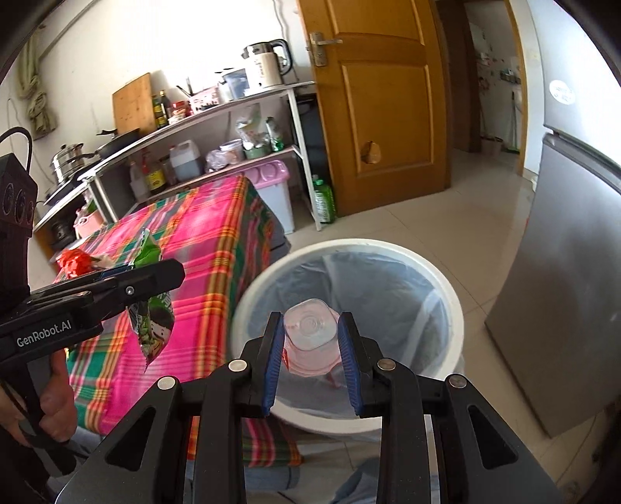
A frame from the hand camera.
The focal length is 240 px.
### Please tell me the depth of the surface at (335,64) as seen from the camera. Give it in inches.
~31.2 in

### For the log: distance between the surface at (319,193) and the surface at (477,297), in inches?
~33.4 in

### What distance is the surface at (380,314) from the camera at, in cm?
~34.0 cm

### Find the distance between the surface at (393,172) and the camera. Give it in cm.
~119.2 cm

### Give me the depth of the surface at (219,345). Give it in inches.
~7.3 in

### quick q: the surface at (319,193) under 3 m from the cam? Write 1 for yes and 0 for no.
1

